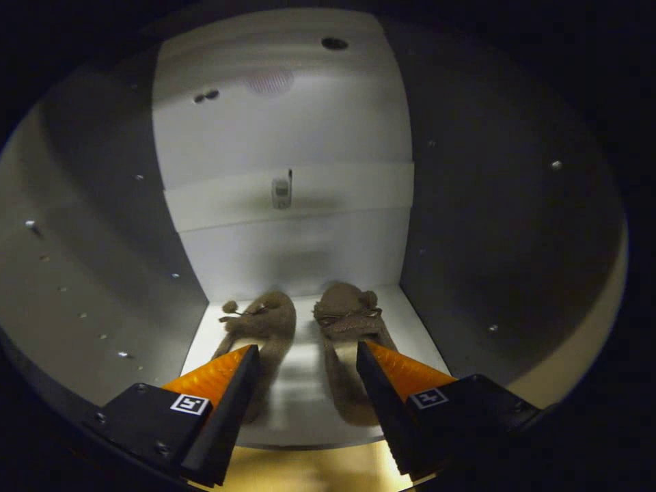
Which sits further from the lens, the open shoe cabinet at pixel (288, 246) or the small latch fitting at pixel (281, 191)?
The open shoe cabinet.
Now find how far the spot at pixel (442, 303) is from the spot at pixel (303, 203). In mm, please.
217 mm.
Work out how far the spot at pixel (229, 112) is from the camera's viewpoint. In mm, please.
200 mm.
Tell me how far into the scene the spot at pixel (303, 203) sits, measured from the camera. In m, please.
0.273 m.
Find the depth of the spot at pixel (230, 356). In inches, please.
4.6 in.
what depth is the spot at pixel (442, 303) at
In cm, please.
23.0 cm.
